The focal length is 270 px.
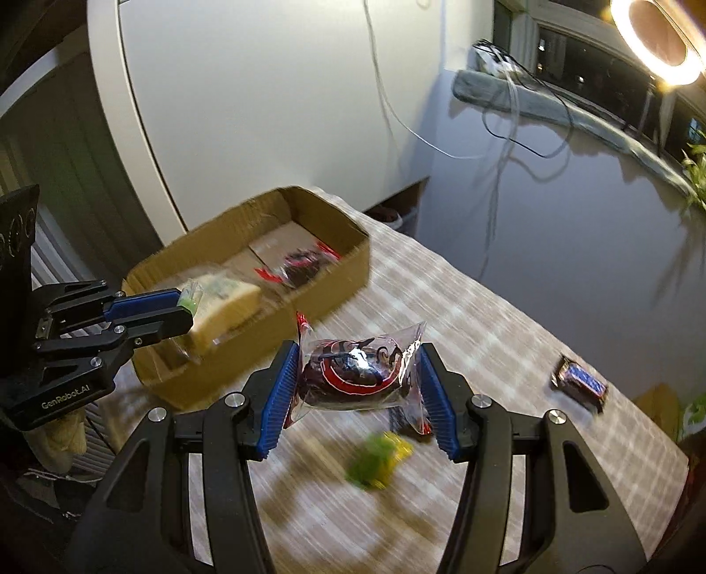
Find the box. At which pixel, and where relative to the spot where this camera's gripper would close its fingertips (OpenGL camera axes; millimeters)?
(340, 274), offset (-14, 41, -126)

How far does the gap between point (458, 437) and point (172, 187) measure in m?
0.399

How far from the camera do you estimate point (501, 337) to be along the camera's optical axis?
25.5 centimetres

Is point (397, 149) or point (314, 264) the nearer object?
point (314, 264)

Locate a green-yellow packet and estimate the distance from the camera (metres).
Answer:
(380, 459), 0.177 metres

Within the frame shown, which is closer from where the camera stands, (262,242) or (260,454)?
(260,454)

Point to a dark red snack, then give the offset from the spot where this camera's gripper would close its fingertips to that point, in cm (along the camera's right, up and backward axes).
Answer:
(358, 371), offset (0.0, 0.1, 2.9)

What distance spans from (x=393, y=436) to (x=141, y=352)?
0.821ft

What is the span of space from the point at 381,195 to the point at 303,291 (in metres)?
0.479

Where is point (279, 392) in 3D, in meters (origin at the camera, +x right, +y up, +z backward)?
(-0.026, -0.039, -0.086)

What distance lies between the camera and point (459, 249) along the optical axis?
812 mm

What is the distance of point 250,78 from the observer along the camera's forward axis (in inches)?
10.97

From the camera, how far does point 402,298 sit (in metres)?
0.296

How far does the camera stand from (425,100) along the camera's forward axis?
1.750ft

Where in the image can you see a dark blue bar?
[580, 382]

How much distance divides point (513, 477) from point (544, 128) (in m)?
0.615

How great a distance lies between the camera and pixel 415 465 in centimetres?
18.2

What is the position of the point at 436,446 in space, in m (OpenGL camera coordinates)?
(0.070, -0.142, -0.192)

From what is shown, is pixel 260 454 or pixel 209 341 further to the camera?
pixel 209 341

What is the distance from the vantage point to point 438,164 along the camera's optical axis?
0.694m

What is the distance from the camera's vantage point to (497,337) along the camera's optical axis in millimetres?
256
